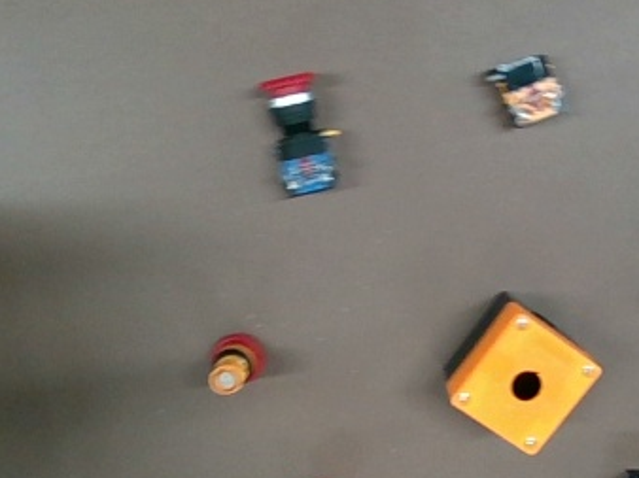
Work out how far the spot at pixel 587,161 is from the camera's viewpoint. Reply in plain English.
Answer: Depth: 20.0 inches.
Give me the depth of the spot at pixel 452,227. Reply in plain English.
Answer: 20.7 inches or so.
What depth does the camera see the spot at pixel 259,197 at? Reply in plain English.
Answer: Approximately 20.9 inches.
Is the spot at pixel 0,48 out past 9 inches from the camera? Answer yes or no.
Answer: Yes.
